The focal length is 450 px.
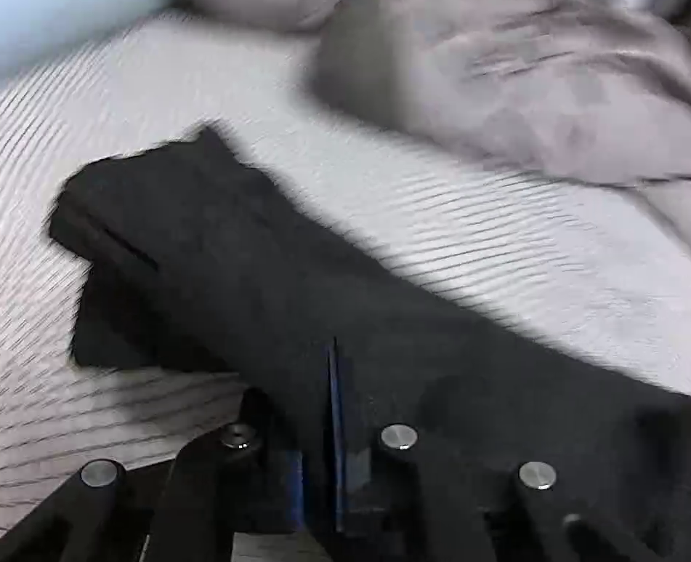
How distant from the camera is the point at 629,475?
0.264 meters

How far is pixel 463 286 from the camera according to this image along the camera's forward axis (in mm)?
386

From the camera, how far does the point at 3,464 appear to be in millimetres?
170

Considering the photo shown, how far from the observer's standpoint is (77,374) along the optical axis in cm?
22.1

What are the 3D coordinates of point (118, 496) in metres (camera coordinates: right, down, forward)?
(-0.039, 0.039, 0.065)

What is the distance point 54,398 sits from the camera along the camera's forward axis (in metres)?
0.207

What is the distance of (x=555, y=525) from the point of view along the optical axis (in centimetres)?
6.1

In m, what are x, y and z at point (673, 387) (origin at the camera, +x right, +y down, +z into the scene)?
(0.353, 0.123, 0.381)

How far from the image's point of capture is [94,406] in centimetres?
21.4

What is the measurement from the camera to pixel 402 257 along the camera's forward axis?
0.386m

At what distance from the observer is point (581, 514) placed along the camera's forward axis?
0.062m

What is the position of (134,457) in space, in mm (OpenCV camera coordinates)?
(-108, 95, 204)
